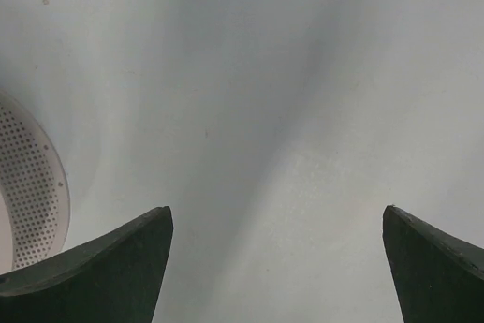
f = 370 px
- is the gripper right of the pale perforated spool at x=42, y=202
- yes
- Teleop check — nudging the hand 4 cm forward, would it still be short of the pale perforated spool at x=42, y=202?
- yes
